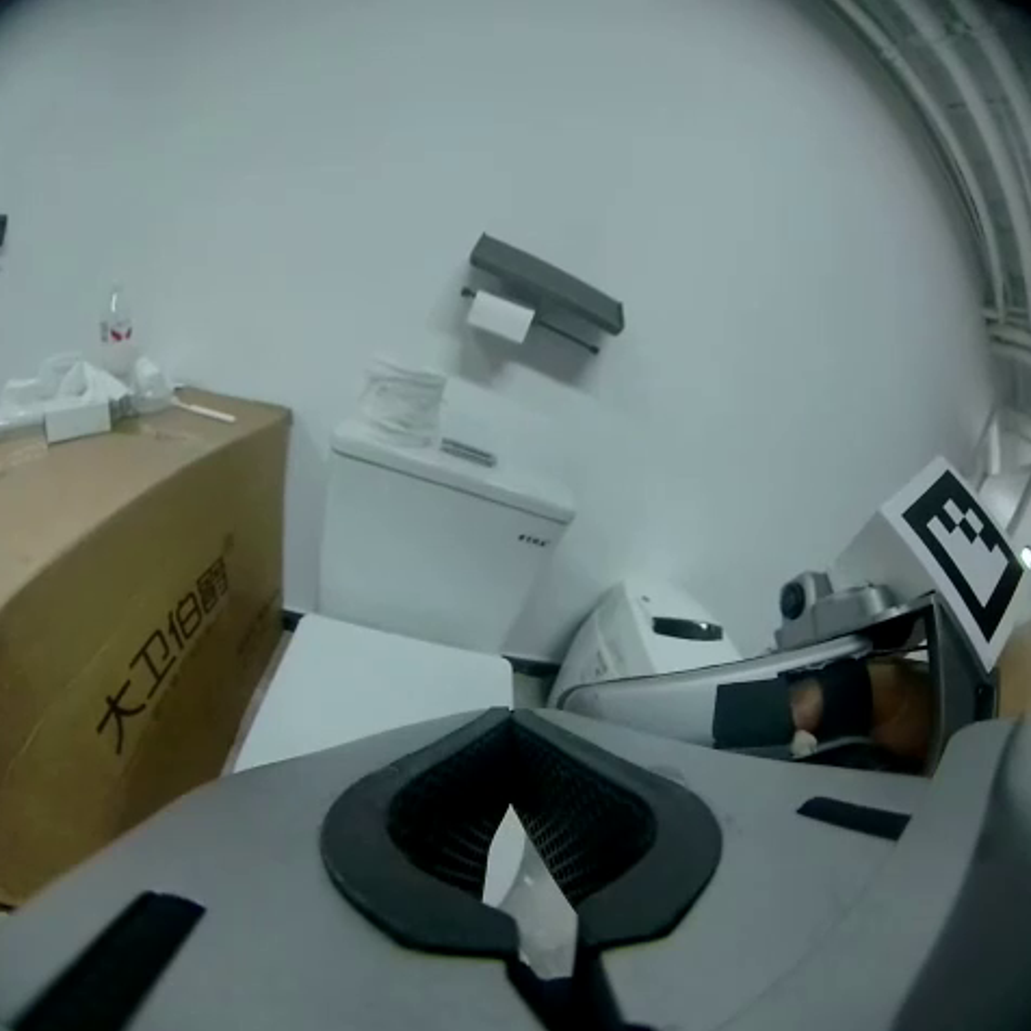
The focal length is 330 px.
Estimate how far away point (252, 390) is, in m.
0.544
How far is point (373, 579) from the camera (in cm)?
49.1
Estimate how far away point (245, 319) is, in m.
0.468
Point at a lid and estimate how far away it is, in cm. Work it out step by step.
Pixel: (540, 497)
Edge pixels: (337, 430), (573, 503)
Size in pixels = √((573 − 337)² + (503 − 430)²) = 247 px
True size ≈ 34.2 cm
Distance from the camera = focal length × true size ÷ size in pixels = 330 × 34.2 ÷ 247 = 45.7 cm
